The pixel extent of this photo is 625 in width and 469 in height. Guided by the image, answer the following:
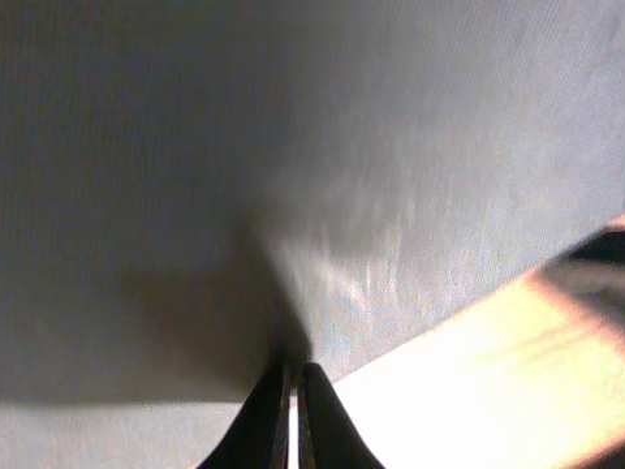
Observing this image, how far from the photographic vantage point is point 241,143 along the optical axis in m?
0.075

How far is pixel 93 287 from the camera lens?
0.251 feet

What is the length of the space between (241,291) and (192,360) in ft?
0.061

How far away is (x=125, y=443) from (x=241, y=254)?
1.96 inches

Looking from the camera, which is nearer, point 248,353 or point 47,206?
point 47,206

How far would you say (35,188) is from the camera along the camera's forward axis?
69mm

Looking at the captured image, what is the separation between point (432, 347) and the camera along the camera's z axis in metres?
0.219

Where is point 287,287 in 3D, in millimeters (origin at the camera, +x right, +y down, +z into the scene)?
(-5, 11, 88)

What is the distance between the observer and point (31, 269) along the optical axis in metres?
0.072

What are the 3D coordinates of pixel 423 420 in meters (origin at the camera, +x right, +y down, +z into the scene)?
(0.062, 0.103, 0.237)

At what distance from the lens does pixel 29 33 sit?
0.062 meters

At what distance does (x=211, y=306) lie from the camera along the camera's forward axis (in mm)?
85

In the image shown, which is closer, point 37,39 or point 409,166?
point 37,39

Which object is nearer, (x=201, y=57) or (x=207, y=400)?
(x=201, y=57)

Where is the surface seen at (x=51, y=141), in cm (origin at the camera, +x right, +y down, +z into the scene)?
(-4.3, -1.5, 6.7)

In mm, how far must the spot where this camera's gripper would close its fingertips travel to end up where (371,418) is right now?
150

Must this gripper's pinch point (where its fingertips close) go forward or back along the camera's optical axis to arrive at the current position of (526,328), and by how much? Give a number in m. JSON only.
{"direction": "forward", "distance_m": 0.135}

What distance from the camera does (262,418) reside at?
66 mm

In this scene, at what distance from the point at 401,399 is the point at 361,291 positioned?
0.157 metres

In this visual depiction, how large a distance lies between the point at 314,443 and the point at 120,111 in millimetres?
60

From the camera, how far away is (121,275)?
77mm

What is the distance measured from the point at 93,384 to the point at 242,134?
2.30 inches

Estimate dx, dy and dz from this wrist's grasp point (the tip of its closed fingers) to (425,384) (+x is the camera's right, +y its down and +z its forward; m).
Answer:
(0.065, 0.046, 0.132)

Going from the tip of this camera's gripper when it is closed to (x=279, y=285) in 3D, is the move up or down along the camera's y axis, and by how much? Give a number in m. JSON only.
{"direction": "up", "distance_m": 0.023}
